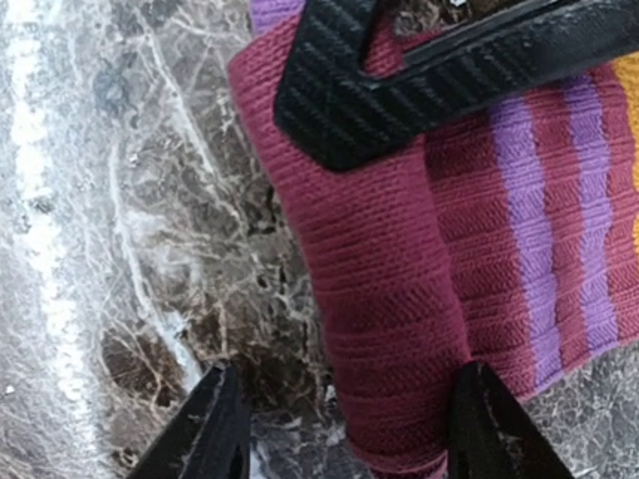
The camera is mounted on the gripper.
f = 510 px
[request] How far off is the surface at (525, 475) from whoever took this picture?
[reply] 4.9 centimetres
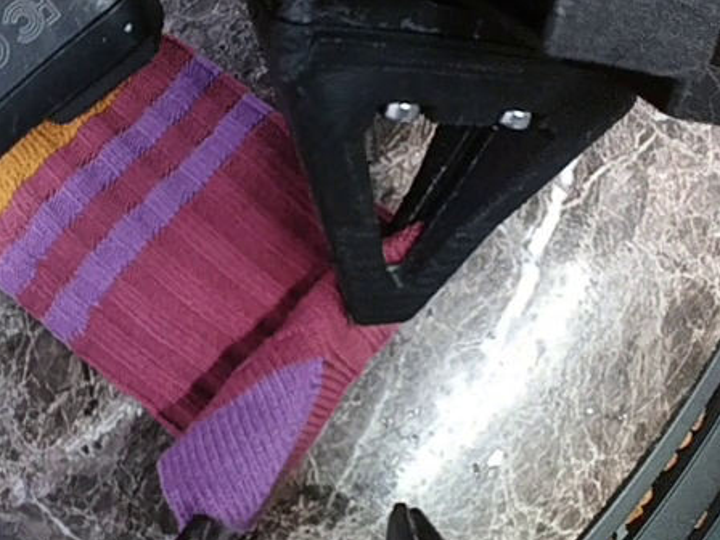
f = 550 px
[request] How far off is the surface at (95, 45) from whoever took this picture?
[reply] 6.5 centimetres
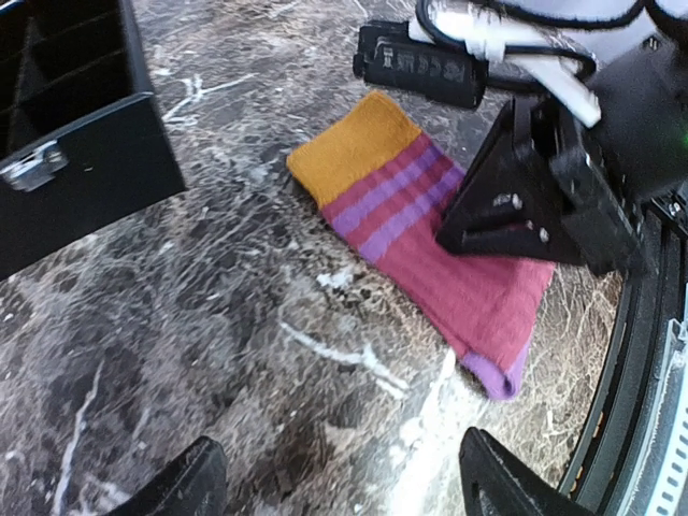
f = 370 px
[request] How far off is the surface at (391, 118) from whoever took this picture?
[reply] 21.7 centimetres
